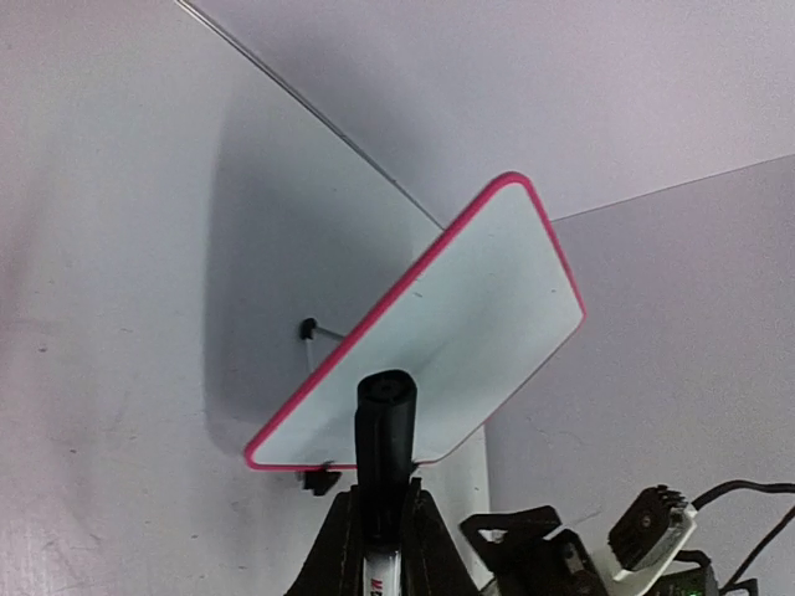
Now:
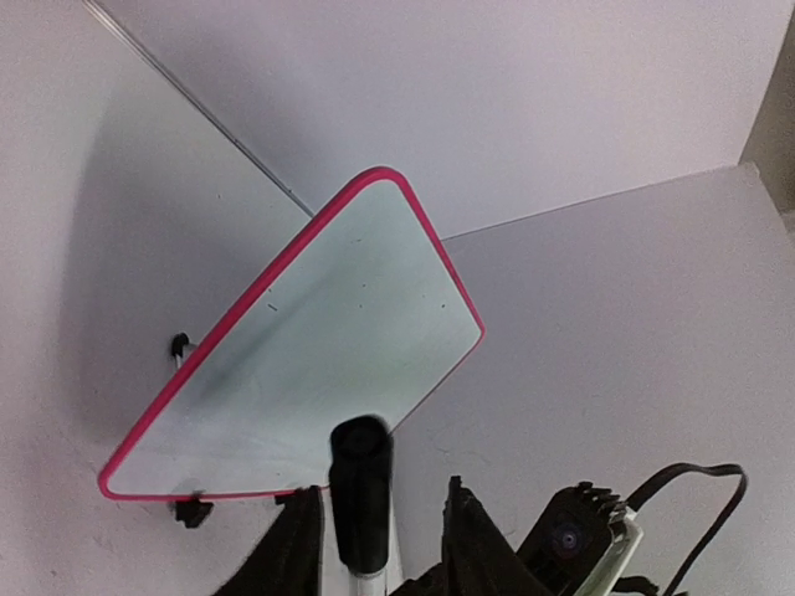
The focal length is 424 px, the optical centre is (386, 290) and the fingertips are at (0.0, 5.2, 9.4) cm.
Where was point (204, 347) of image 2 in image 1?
[356, 332]
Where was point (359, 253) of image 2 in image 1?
[490, 247]
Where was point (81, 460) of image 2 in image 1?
[223, 433]
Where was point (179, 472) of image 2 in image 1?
[315, 445]
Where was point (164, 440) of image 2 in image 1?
[307, 416]
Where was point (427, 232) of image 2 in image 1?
[546, 226]
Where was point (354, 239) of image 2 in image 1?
[487, 234]
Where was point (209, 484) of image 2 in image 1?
[339, 456]
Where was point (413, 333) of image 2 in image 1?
[525, 317]
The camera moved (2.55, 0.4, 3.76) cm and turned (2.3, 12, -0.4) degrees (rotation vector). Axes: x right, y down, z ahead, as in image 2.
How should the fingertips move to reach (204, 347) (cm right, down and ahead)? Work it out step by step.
Match in image 1: (356, 332)
Lens distortion: too large to triangulate
Estimated depth ~ 20.7 cm
Right of the camera ~ -9.6 cm
Down from the camera ~ 3.0 cm
From the fingertips = (right, down, depth) - fingertips = (-9.6, 3.0, 20.7) - (0.0, 5.2, 9.4) = (-9.6, -2.2, 11.3) cm
Between the fingers? no
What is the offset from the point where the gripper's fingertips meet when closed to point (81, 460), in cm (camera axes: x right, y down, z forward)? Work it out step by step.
Match in image 1: (223, 433)
Lens distortion: too large to triangulate
Estimated depth ~ 22.8 cm
Right of the camera ~ -21.5 cm
Down from the camera ~ 11.9 cm
From the fingertips = (right, down, depth) - fingertips = (-21.5, 11.9, 22.8) - (0.0, 5.2, 9.4) = (-21.5, 6.7, 13.4) cm
Between the fingers? no
